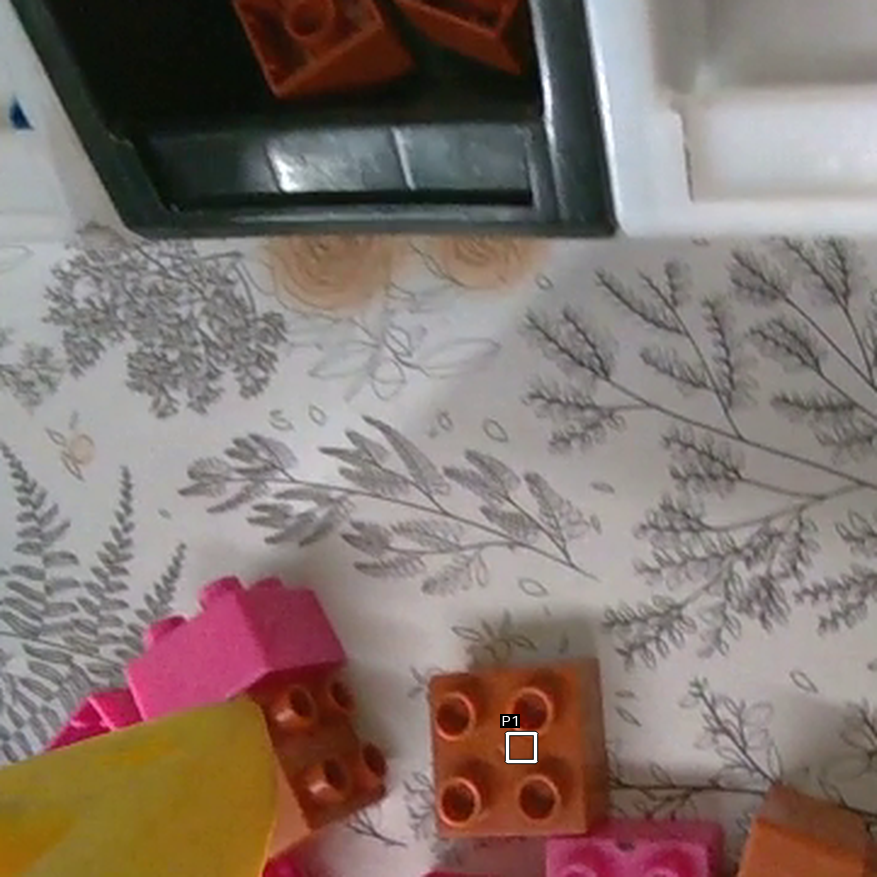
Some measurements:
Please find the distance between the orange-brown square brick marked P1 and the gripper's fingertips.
Roughly 99mm.
